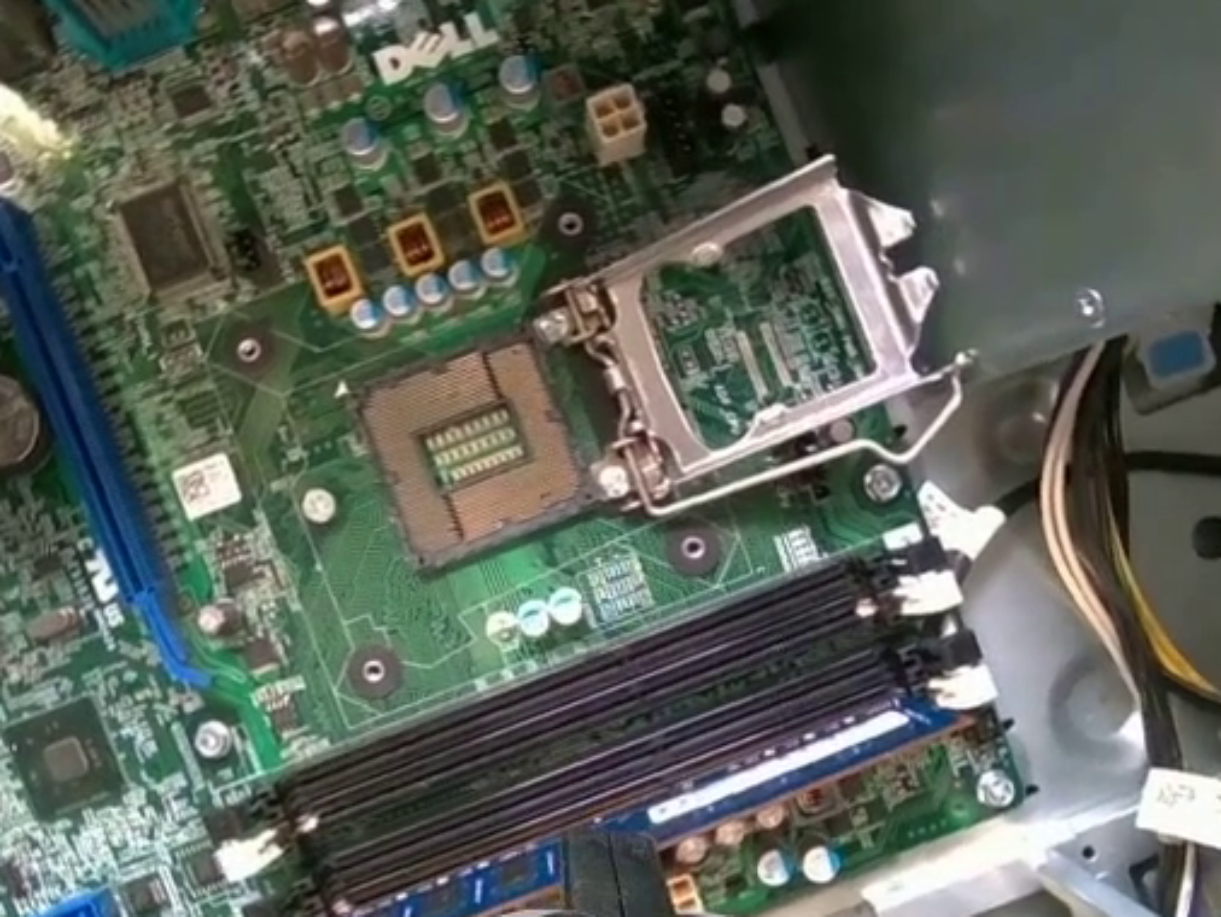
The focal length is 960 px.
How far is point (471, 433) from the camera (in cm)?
20.7
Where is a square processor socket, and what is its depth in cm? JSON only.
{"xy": [469, 435], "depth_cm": 20.7}
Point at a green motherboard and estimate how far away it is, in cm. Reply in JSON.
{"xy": [307, 218], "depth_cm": 20.7}
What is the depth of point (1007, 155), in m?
0.146
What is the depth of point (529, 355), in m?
0.204
